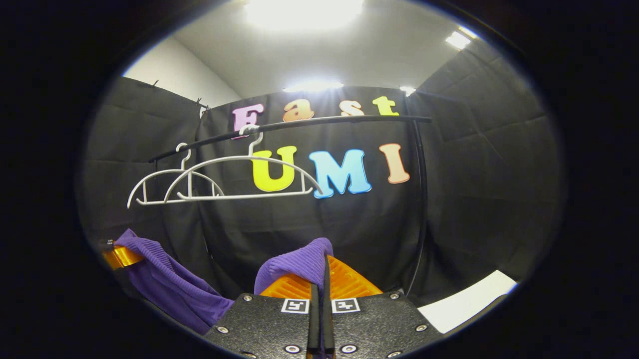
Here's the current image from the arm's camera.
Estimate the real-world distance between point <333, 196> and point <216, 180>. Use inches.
32.5 in

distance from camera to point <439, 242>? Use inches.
28.3 in

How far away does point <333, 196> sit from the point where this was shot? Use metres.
0.917 m

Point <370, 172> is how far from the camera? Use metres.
0.944 m

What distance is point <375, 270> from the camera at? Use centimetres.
89.6 cm

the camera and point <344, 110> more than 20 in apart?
yep

